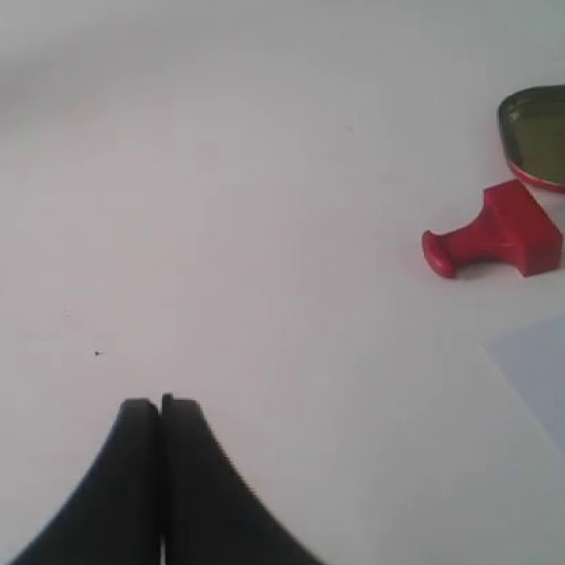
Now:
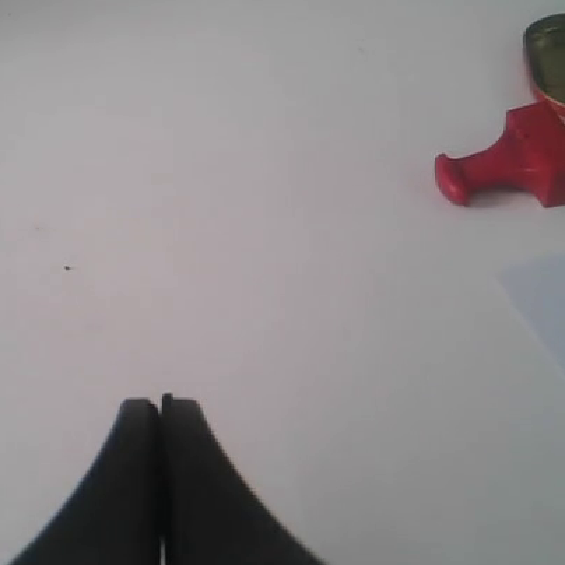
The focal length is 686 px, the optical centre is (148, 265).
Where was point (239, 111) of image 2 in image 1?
[242, 193]
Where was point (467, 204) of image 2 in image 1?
[453, 277]
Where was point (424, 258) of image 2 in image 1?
[416, 330]
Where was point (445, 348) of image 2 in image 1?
[438, 417]
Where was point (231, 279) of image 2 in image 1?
[242, 357]
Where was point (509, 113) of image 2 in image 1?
[486, 192]
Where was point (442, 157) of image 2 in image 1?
[428, 233]
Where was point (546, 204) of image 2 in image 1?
[525, 274]
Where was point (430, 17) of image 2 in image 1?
[412, 95]
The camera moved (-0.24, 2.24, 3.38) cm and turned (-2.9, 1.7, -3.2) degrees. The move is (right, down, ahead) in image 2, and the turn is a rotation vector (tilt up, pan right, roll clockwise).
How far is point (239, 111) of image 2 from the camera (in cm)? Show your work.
In image 1: (242, 193)
Lens distortion: small
Corrected for the turn = (242, 193) rotated by (2.9, -1.7, 3.2) degrees = (227, 163)
Parallax in y = 163 - 111 = 52 px
Pixels from centre = 163 - 265 = -102 px
Depth = (focal length * move down - pixels from centre * move ahead) / parallax = (686 * 2.24 - (-102) * 3.38) / 52 = (1536.64 - (-344.76)) / 52 = 1881.4 / 52 = 36.2 cm
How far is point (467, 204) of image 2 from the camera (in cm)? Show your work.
In image 1: (453, 277)
Lens distortion: small
Corrected for the turn = (453, 277) rotated by (2.9, -1.7, 3.2) degrees = (429, 259)
Parallax in y = 259 - 204 = 55 px
Pixels from centre = 259 - 265 = -6 px
Depth = (focal length * move down - pixels from centre * move ahead) / parallax = (686 * 2.24 - (-6) * 3.38) / 55 = (1536.64 - (-20.28)) / 55 = 1556.92 / 55 = 28.3 cm
